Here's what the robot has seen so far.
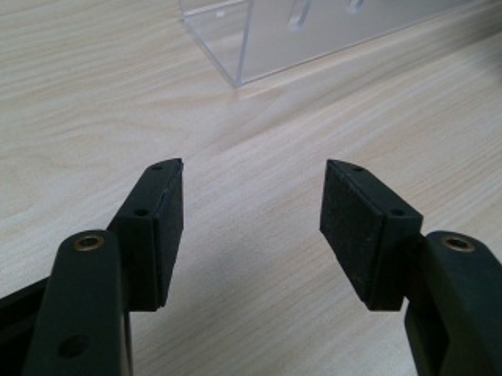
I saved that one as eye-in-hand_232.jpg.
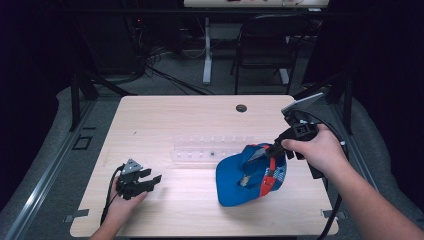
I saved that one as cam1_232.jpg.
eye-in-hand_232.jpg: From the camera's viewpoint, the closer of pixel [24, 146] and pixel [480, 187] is pixel [24, 146].
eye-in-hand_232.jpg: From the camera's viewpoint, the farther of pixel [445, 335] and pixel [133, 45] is pixel [133, 45].
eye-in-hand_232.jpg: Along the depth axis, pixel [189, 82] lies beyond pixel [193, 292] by 5.4 centimeters.
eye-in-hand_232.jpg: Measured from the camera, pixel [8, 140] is 14.4 centimeters away.
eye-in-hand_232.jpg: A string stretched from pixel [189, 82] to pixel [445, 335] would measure 15.7 centimeters.
